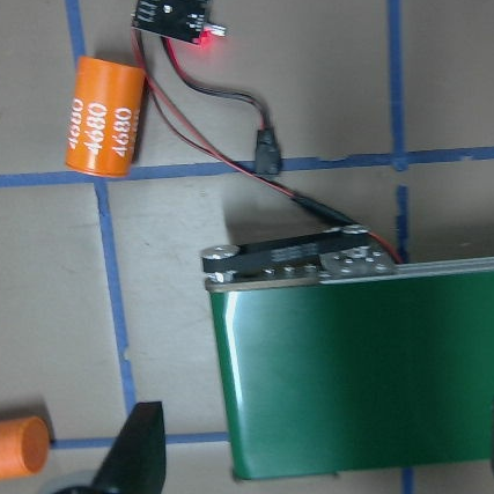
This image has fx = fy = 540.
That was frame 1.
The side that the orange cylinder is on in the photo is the left.
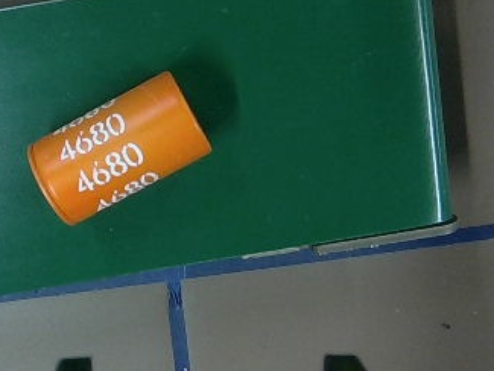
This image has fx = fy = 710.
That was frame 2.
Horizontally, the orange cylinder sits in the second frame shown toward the left.
